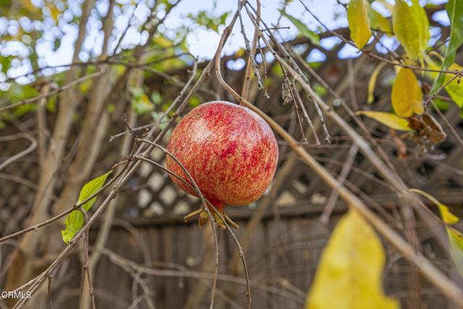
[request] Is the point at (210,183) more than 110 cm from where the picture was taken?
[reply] No.
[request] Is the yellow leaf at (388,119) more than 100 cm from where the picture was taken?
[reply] No.
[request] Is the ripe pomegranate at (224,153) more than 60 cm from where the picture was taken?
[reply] No.
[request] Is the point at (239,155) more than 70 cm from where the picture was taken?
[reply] No.
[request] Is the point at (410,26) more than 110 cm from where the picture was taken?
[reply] No.
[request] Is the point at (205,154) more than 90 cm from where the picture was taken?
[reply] No.
